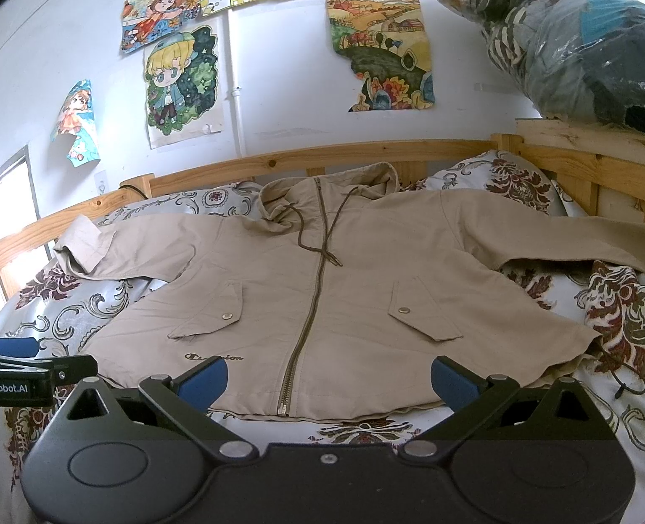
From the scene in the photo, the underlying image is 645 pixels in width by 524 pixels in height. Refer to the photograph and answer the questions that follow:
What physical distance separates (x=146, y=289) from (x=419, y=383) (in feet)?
1.422

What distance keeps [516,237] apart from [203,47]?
90.2 centimetres

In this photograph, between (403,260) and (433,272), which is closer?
(433,272)

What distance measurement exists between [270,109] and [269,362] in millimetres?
692

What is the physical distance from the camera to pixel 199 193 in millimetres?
713

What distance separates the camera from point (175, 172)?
2.748 feet

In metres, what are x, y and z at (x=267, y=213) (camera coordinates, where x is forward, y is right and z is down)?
(0.657, -0.116, -0.103)

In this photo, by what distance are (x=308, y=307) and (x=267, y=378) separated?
6.24 inches

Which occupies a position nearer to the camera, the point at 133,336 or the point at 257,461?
the point at 257,461

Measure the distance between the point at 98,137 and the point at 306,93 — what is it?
702mm

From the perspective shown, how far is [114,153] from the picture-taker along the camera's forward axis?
0.820m

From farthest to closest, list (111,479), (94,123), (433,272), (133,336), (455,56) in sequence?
1. (94,123)
2. (455,56)
3. (433,272)
4. (133,336)
5. (111,479)

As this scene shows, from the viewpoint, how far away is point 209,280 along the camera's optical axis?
0.500m

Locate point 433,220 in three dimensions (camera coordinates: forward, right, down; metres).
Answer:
(0.538, 0.198, -0.076)

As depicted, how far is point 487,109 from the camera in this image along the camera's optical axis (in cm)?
71.2

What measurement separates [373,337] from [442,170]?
0.506 m

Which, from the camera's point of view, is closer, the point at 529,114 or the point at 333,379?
the point at 333,379

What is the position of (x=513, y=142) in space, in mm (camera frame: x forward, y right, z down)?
(655, 482, -313)

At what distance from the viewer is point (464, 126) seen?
2.423 ft

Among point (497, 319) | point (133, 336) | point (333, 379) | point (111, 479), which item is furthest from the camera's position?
point (133, 336)

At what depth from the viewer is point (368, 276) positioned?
47.9 cm

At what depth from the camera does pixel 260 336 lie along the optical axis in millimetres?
374

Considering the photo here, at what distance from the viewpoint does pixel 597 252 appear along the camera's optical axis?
0.273 metres
